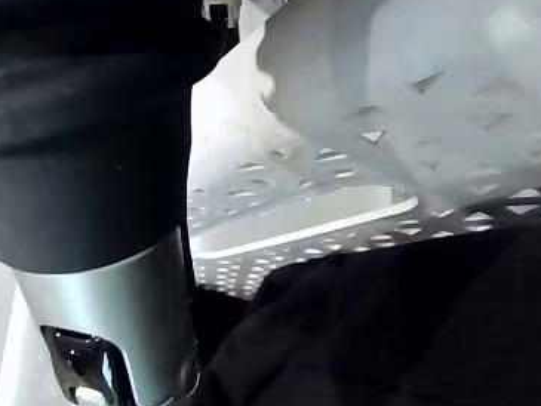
- So how far away from us is the surface at column 470, row 40 in this picture?
- 6.5 cm
- Roughly how far is the surface at column 15, row 218 from the surface at column 122, row 374 in the actual scene?
- 3.2 cm
- how far apart the surface at column 97, row 380 and the surface at column 470, row 40
- 7.7 cm
- Estimate how far from the lens the surface at column 73, row 374 is.
- 7.3 cm
